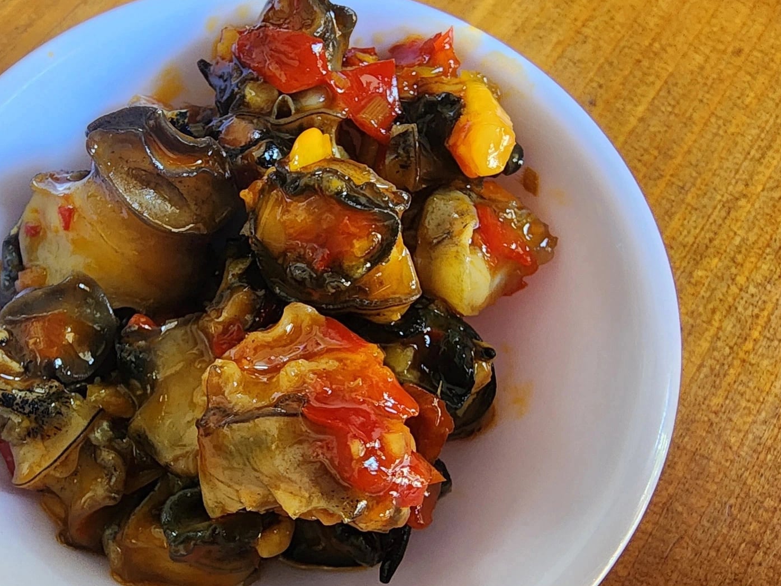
Any idea how wide the diced tomato piece near (283, 57) is? Answer: 10 millimetres
To pick up the yellow pepper chunk near (481, 130), how wide is it across? Answer: 10 millimetres
How far apart, point to point, are the yellow pepper chunk near (481, 130) and the diced tomato piece near (283, 57)? Answer: 36 millimetres
depth from camera for the diced tomato piece near (283, 57) Answer: 189 millimetres
Measure longest side of the yellow pepper chunk near (481, 130). Answer: 17 millimetres
how long the diced tomato piece near (283, 57) is? Answer: 17 millimetres
